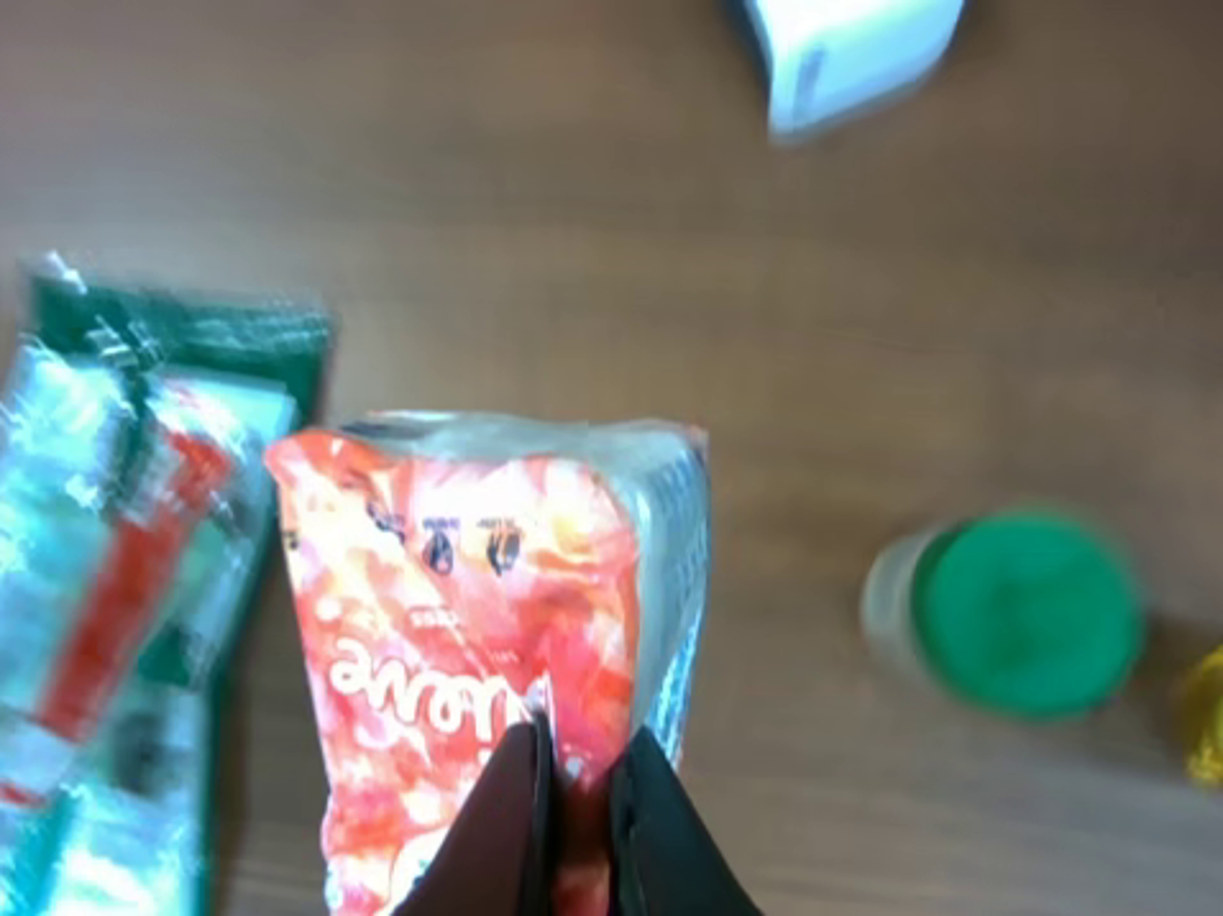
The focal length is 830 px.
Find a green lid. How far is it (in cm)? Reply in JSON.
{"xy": [1029, 617], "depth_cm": 25.2}
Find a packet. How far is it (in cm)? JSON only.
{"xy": [108, 379], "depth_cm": 37.1}
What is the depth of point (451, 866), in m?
0.06
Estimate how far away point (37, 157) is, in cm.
40.9
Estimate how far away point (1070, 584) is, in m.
0.25
